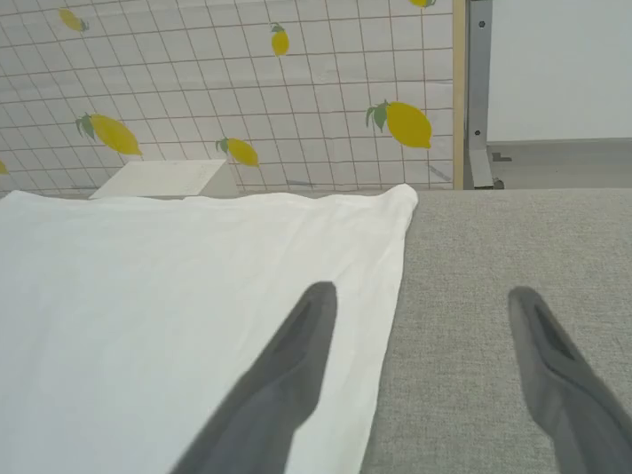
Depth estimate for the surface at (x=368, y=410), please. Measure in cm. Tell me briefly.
It's roughly 18.9 cm from the lens.
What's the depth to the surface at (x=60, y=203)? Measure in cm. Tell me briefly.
Roughly 42.0 cm from the viewpoint.
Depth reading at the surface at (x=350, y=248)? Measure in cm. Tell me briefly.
It's roughly 28.6 cm from the lens.
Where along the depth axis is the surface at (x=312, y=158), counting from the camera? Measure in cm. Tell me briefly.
Roughly 89.1 cm from the viewpoint.
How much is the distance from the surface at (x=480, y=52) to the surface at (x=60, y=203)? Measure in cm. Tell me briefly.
Estimated: 74.4 cm.
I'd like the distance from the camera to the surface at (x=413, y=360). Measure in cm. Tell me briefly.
Around 20.5 cm.
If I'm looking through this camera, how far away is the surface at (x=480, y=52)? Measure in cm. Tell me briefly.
82.2 cm, roughly.
